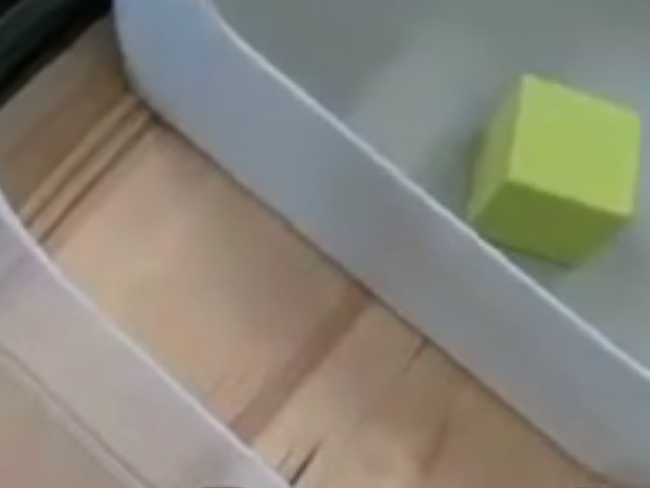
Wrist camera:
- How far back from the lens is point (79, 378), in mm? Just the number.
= 239
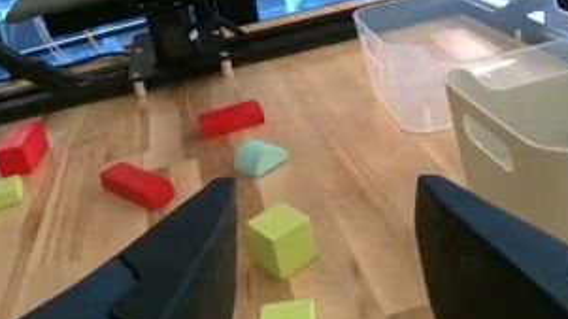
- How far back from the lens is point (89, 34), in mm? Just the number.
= 1113
